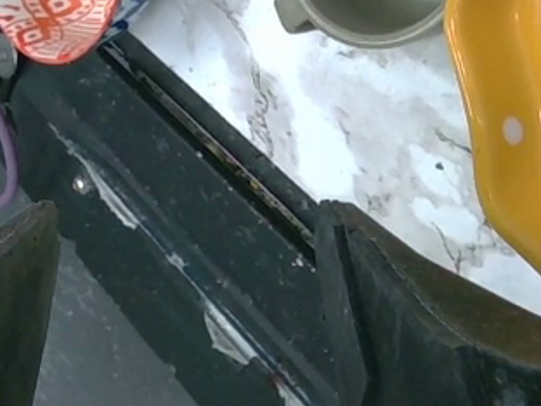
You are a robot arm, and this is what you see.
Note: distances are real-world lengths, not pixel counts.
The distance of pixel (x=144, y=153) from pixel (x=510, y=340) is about 30.9 centimetres.
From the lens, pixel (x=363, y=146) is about 28.1 centimetres away.
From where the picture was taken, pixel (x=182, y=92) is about 34.2 centimetres away.
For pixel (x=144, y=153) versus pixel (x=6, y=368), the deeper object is pixel (x=144, y=153).
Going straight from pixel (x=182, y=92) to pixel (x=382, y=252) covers 24.7 centimetres.
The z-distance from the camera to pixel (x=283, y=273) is 32.8 centimetres.
